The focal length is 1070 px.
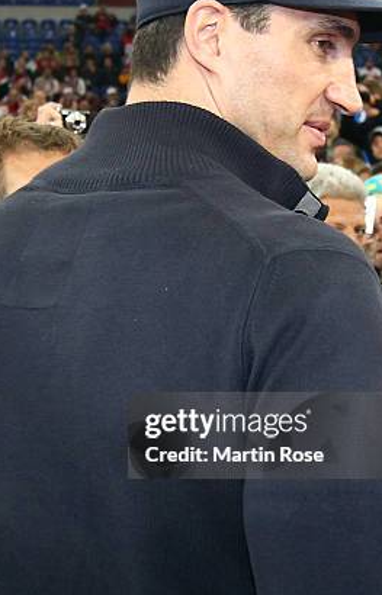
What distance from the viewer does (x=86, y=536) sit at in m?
0.92

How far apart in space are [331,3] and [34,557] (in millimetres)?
573

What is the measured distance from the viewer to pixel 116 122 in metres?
1.02

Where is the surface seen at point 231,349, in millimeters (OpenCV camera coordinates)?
(32, 40, 837)

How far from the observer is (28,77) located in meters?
14.9

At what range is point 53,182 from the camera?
101 centimetres

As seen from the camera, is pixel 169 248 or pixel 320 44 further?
pixel 320 44

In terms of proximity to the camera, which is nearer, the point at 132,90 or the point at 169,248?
the point at 169,248

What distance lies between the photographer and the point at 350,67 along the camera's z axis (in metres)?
1.06

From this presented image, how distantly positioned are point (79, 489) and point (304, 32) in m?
0.48

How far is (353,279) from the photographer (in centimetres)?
84

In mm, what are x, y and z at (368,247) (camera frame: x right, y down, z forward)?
(468, -132, 2822)

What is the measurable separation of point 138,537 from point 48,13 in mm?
19579

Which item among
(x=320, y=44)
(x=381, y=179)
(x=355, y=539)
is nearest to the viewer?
(x=355, y=539)

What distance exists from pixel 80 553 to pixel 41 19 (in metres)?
19.4

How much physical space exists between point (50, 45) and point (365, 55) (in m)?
5.09

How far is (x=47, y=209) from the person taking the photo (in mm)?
973

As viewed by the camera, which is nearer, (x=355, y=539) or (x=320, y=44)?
(x=355, y=539)

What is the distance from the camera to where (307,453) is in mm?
852

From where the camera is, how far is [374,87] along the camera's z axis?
24.5ft

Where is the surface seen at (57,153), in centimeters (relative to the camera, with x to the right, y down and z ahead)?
(-23, -25, 188)

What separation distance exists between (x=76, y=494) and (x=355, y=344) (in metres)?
0.27

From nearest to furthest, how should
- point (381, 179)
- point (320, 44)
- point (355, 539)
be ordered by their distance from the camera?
point (355, 539), point (320, 44), point (381, 179)
